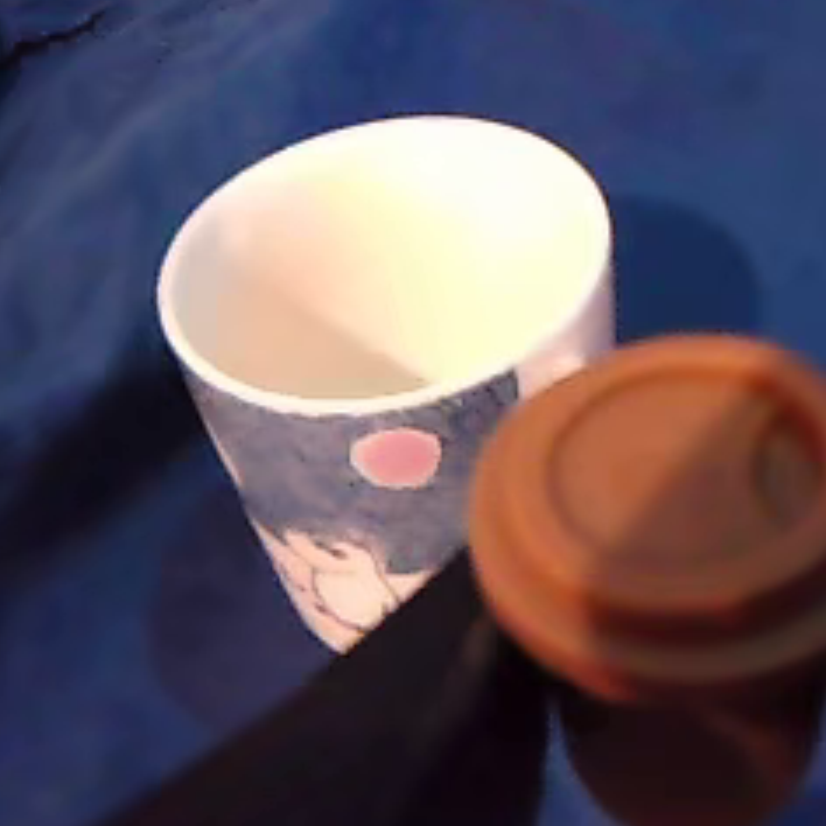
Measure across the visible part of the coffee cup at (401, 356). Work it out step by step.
Physical size ≈ 7.6 cm
Edge pixels: (218, 448), (610, 252)
Size in pixels = √((610 - 218)² + (448 - 252)²) = 438 px
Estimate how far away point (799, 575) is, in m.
0.098
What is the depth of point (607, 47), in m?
0.425
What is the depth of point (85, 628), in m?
0.317
